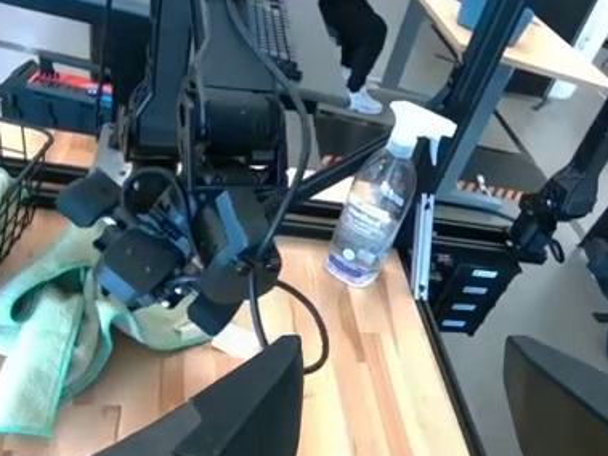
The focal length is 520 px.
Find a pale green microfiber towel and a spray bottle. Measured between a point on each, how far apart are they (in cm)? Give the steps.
Pale green microfiber towel: pixel (42, 318), depth ≈ 46.2 cm
Spray bottle: pixel (381, 196), depth ≈ 65.1 cm
Difference in the image plane ≈ 33.8 cm
Depth difference = 65.1 − 46.2 = 18.9 cm
Total distance = √(difference in the image plane² + depth difference²) = √(33.8² + 18.9²) = 38.7 cm
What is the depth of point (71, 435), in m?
0.457
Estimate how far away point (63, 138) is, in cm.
75.1
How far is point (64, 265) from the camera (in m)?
0.490
